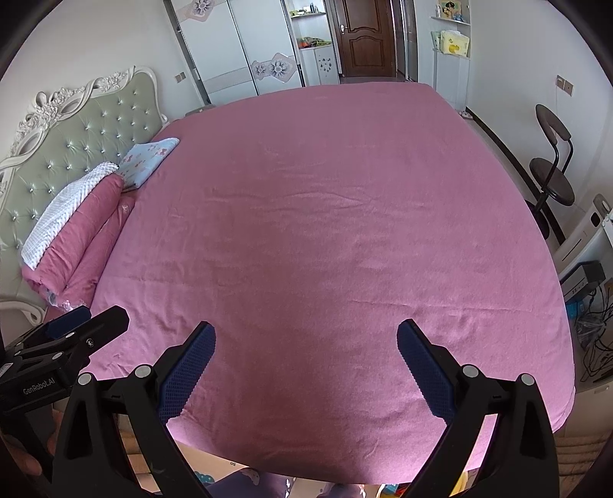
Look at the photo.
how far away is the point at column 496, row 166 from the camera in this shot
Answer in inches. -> 24.7 in or so.
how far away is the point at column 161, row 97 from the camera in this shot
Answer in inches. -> 60.4 in or so.
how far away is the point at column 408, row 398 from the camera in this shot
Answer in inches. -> 13.6 in or so.
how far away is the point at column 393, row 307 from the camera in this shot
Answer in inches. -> 18.0 in or so.
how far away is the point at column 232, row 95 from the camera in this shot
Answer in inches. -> 85.9 in or so.
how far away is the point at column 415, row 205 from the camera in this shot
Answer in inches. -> 23.1 in or so.
